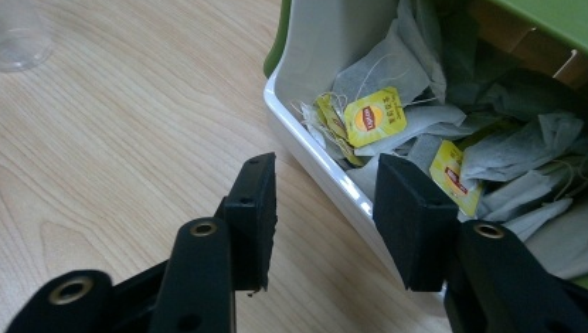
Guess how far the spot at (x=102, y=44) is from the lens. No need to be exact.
approximately 26 centimeters
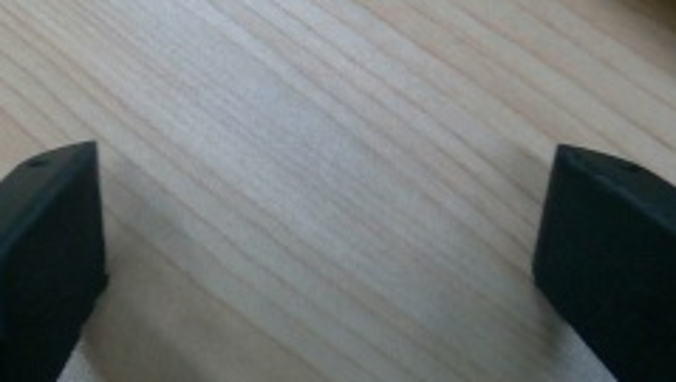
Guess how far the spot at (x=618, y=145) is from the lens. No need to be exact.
approximately 12 centimeters
